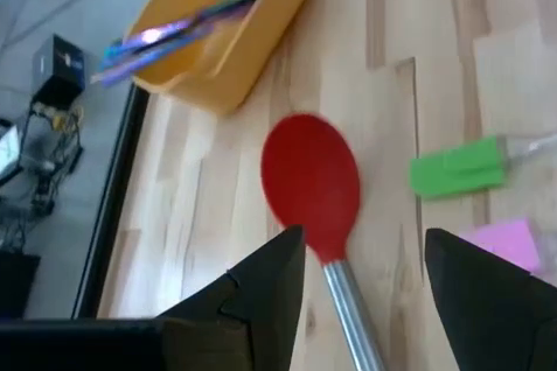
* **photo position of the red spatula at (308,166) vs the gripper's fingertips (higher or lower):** higher
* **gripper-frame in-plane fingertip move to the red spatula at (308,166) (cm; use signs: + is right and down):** (-2.7, 3.2)
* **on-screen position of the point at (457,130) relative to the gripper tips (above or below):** above
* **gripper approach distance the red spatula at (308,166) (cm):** 16.4
